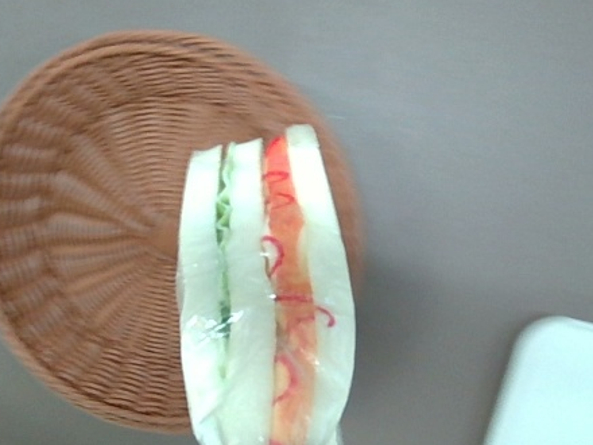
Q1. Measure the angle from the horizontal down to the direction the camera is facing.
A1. around 82 deg

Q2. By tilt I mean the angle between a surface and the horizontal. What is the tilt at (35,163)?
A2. around 59 deg

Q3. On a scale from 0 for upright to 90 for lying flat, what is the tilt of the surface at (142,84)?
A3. around 28 deg

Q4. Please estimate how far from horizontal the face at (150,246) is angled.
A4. around 5 deg

